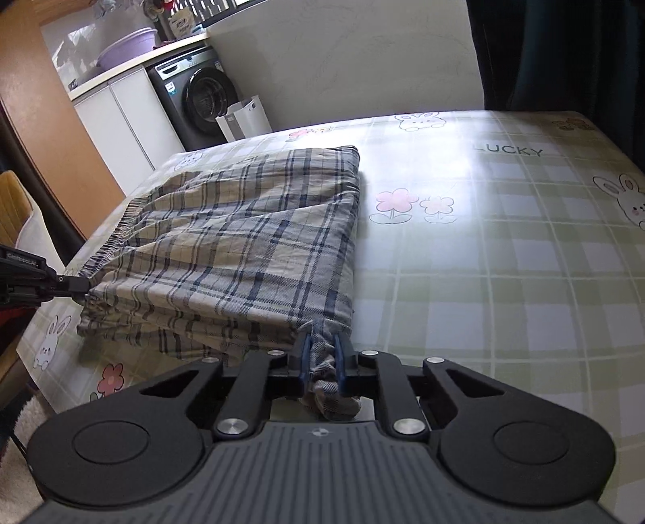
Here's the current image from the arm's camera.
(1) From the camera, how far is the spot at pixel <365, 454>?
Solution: Somewhere near 50 mm.
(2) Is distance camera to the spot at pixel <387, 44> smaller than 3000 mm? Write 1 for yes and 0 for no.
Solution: 1
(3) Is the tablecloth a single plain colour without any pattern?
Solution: No, the tablecloth has a checked pattern with printed drawings.
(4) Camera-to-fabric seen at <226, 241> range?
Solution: It's roughly 215 mm from the lens.
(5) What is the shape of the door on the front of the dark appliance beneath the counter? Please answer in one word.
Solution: Round
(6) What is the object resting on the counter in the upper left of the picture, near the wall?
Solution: A light purple basin
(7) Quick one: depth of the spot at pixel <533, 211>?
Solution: Looks like 222 mm.
